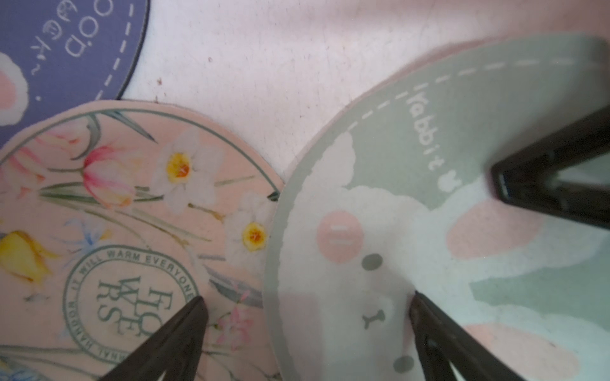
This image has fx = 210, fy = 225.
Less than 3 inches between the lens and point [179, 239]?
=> No.
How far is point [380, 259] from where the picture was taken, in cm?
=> That's 9.7 centimeters.
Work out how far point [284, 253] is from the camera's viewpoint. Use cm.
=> The camera is 9.8 centimeters from point [284, 253].
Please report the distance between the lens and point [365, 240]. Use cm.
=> It's roughly 9.7 centimeters from the lens.
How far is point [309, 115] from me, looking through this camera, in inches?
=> Around 3.9 inches.
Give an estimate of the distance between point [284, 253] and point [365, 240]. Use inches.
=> About 1.5 inches, straight-line.
